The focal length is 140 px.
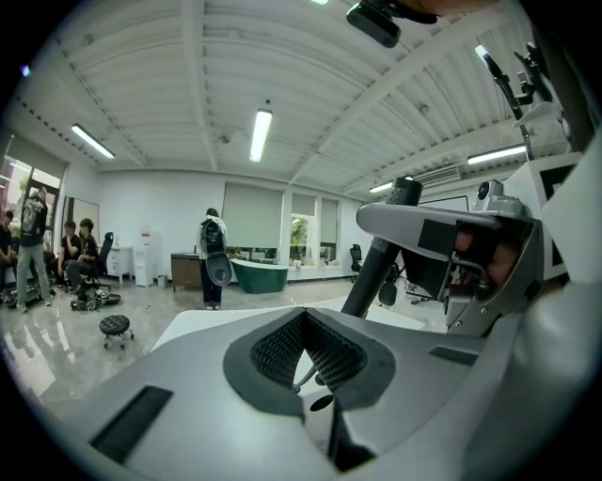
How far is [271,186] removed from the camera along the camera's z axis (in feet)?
11.987

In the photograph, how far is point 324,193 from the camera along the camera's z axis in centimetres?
435.6

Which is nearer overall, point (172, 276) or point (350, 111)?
point (350, 111)

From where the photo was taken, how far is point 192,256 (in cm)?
235.4

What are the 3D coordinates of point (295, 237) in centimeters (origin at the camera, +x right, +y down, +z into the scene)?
(-19.5, -4.6, 400.7)

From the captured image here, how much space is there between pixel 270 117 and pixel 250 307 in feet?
8.977

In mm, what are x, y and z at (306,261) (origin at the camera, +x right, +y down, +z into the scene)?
(102, 674, 4142)

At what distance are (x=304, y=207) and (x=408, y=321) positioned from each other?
12.259 feet

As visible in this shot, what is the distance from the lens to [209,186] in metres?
2.981

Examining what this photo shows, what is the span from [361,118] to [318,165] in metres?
1.577

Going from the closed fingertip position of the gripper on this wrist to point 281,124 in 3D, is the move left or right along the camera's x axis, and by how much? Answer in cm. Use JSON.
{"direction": "left", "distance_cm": 33.5}

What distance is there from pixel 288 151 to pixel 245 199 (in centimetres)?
162.7

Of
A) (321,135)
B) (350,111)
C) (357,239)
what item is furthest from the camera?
(357,239)

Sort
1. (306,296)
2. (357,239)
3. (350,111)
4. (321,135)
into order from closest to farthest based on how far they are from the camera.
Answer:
(350,111) → (321,135) → (306,296) → (357,239)

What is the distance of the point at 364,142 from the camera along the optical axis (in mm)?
2133

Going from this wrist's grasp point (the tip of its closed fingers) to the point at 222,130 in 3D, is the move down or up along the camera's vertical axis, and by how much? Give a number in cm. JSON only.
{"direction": "up", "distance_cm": 186.7}

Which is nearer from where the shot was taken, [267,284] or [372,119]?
[372,119]

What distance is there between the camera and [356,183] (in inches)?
146.36

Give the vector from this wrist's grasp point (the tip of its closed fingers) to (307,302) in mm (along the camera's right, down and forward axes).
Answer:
(76, 1154, 2461)

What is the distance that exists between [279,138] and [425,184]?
3.532 metres

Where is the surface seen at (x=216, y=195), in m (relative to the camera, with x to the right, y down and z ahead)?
(-2.087, -1.048, 3.075)

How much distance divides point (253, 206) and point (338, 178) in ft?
7.943

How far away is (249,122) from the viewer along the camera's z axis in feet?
5.769

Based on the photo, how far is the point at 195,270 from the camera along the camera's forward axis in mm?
2380

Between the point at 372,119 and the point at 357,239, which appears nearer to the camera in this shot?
the point at 372,119

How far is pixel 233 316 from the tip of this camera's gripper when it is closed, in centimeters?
99.4

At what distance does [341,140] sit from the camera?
217.0cm
